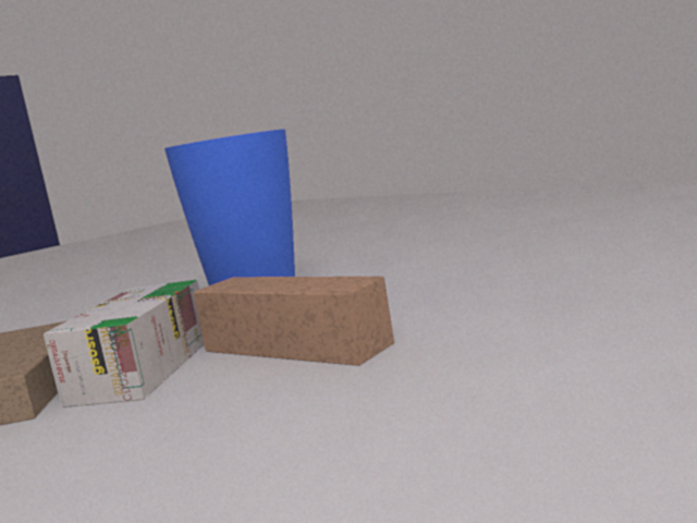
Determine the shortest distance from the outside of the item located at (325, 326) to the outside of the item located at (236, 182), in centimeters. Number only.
2.3
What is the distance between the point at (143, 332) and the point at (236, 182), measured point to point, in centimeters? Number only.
12.7
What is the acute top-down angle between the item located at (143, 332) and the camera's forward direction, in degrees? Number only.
11
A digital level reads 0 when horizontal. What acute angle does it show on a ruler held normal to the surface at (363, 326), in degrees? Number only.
0
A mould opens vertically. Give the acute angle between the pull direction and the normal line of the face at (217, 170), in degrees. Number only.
85
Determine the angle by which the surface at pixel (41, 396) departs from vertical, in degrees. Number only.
0
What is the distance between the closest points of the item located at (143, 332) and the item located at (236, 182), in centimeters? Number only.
3.0
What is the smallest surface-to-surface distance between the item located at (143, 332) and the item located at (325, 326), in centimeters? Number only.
0.6
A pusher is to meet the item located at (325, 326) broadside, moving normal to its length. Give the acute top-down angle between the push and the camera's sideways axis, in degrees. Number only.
53
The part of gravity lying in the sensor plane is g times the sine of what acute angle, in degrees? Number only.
79
